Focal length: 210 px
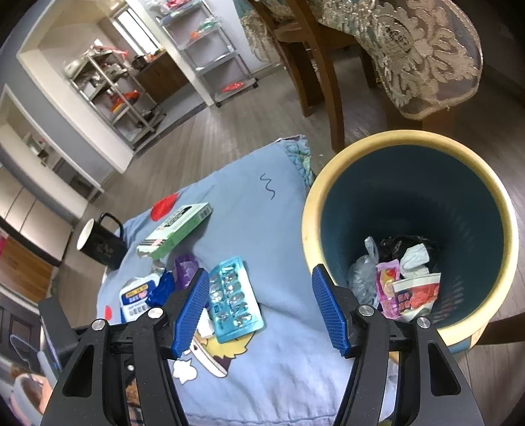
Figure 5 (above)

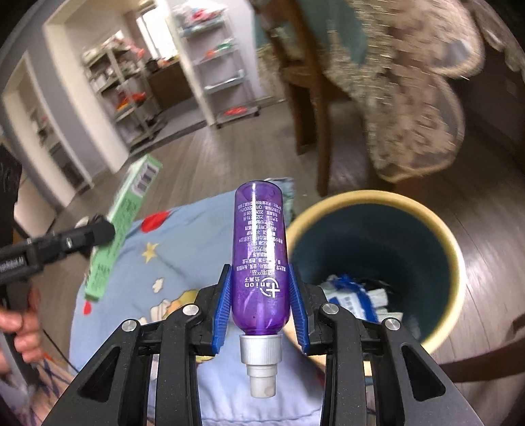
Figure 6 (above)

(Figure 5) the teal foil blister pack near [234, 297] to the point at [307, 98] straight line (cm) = 82.5
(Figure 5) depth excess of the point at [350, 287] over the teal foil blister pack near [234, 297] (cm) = 10.7
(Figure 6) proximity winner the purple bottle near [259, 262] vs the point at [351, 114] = purple bottle near [259, 262]
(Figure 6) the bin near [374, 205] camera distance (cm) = 29.4
